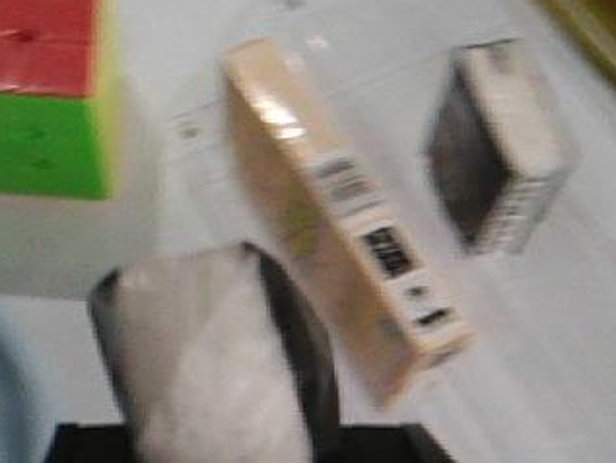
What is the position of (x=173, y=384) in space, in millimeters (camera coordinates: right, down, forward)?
(-14, 16, 100)

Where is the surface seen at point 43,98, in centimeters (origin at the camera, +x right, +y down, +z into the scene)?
(-10.8, -5.4, 38.4)

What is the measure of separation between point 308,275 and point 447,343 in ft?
0.30

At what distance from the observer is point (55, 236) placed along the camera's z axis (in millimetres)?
454

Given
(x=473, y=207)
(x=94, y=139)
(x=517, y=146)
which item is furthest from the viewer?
(x=94, y=139)

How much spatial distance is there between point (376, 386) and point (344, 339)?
25 millimetres

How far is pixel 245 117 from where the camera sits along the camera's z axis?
1.372 feet

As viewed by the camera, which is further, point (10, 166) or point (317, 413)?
point (10, 166)

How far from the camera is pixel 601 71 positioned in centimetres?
35.5

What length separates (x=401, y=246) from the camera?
37.8cm

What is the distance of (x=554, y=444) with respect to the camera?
44.8cm

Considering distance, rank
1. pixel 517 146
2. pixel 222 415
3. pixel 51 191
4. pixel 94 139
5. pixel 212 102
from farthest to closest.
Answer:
pixel 212 102 > pixel 51 191 > pixel 94 139 > pixel 517 146 > pixel 222 415

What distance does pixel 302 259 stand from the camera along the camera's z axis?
1.427 ft

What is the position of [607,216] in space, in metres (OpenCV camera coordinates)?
(0.152, -0.007, 0.507)

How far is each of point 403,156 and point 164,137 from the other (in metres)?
0.12

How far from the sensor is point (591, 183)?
0.51 meters

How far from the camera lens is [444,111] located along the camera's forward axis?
374 mm

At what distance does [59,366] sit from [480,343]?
0.651ft

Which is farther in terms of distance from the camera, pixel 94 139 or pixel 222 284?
pixel 94 139

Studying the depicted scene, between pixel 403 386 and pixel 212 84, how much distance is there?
196mm

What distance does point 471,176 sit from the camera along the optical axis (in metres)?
0.36
